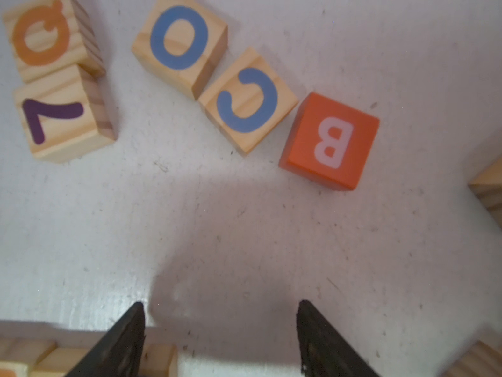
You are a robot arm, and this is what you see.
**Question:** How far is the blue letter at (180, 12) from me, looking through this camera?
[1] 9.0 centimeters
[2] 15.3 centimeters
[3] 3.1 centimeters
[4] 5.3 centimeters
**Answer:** [1] 9.0 centimeters

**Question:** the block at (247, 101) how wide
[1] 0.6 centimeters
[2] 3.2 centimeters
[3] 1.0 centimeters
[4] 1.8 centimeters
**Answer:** [2] 3.2 centimeters

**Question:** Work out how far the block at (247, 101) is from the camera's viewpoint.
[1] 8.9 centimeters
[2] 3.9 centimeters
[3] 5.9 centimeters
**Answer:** [1] 8.9 centimeters

